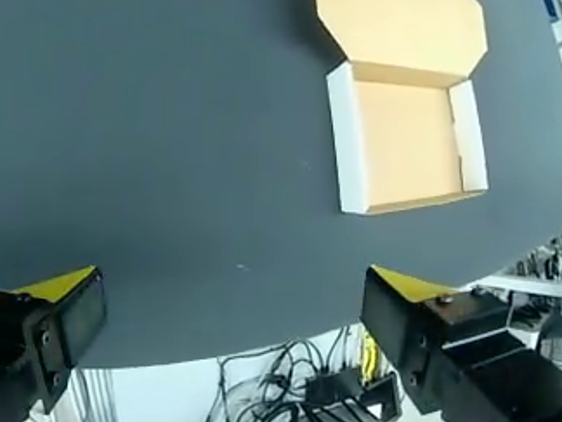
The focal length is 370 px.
[request] Give me the range from the camera to the box @ column 405, row 136. Reply in plain English.
[reply] Relative to the camera, the box @ column 405, row 136 sits at a depth of 15.8 inches.
[request] Looking at this photo, is the spot at pixel column 432, row 238 farther from the camera than the spot at pixel column 542, row 167? True or false?
[reply] false
[request] For the spot at pixel column 73, row 318 and the spot at pixel column 347, row 122, whose distance to the camera is larger? Reply in plain English.
[reply] Of the spot at pixel column 73, row 318 and the spot at pixel column 347, row 122, the one with the larger depth is the spot at pixel column 347, row 122.
[request] Looking at this photo, what's the depth of the spot at pixel column 273, row 238? Reply in plain English.
[reply] In this image, the depth of the spot at pixel column 273, row 238 is roughly 13.4 inches.
[request] How far does the spot at pixel column 80, row 235 sit from the box @ column 405, row 136? Reply in plain English.
[reply] The spot at pixel column 80, row 235 lies at a distance from the box @ column 405, row 136 of about 13.9 inches.
